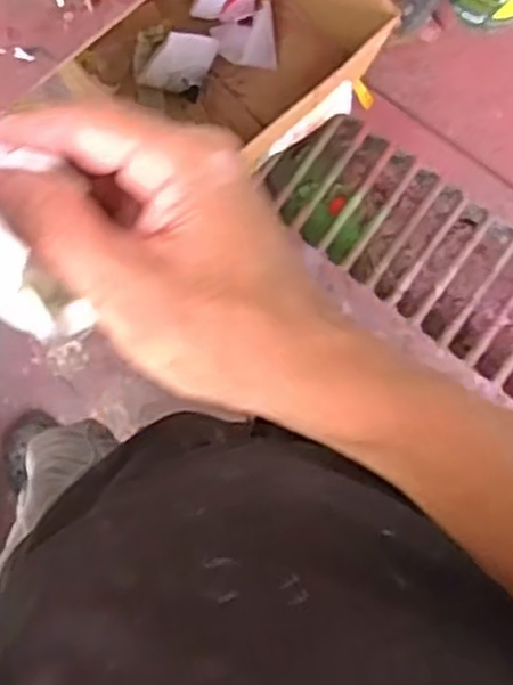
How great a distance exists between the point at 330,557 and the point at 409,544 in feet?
0.150

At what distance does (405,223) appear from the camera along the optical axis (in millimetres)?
1496

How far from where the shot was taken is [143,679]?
0.306 meters

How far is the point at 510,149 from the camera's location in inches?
56.16

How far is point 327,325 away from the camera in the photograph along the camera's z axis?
0.293 metres

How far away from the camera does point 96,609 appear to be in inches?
14.14

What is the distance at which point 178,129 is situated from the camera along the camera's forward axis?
28.4 cm

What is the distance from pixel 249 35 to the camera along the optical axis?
4.264ft

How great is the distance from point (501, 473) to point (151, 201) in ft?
0.503

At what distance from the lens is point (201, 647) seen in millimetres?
314

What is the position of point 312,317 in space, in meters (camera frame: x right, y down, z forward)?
(0.018, -0.009, 0.295)

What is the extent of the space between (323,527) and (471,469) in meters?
0.086

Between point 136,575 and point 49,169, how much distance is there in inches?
6.70

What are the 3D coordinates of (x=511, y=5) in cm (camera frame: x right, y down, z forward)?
(39.5, -52.4, 133.2)

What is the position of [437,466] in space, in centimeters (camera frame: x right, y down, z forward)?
(6.0, 4.0, 31.3)

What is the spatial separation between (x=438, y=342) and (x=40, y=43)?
2.880ft

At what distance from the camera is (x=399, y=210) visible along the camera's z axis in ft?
4.903
